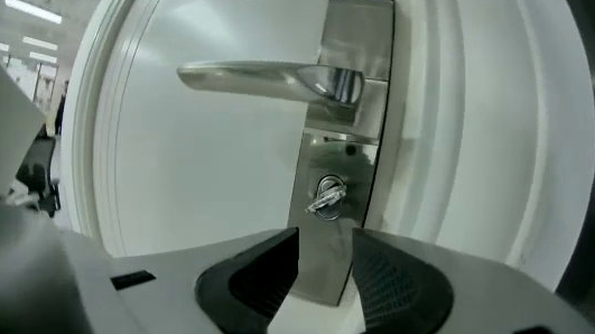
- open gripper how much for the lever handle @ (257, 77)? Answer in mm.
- 21 mm.
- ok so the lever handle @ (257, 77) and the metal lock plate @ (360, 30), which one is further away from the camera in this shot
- The metal lock plate.
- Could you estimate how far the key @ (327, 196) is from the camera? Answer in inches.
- 5.4 in.
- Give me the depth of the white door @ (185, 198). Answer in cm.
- 18.1 cm.
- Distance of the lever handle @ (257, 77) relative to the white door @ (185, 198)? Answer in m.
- 0.197 m.
